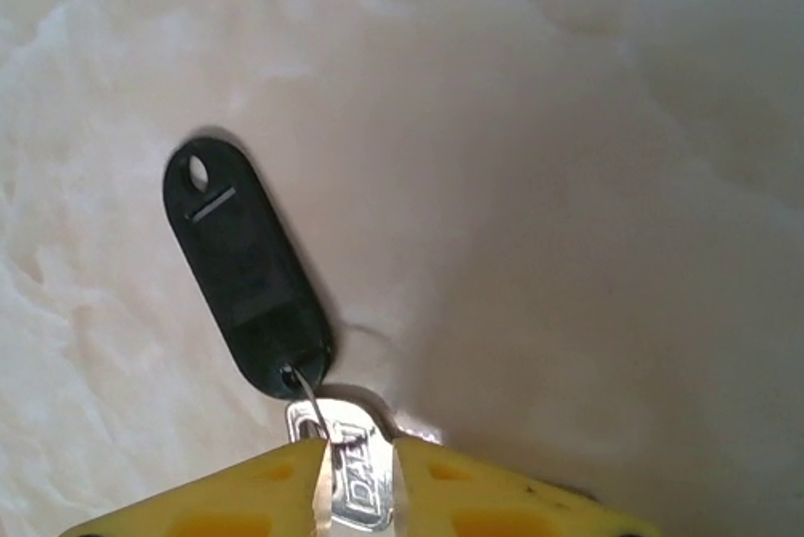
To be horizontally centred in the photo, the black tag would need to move right.
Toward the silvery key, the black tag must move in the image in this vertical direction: down.
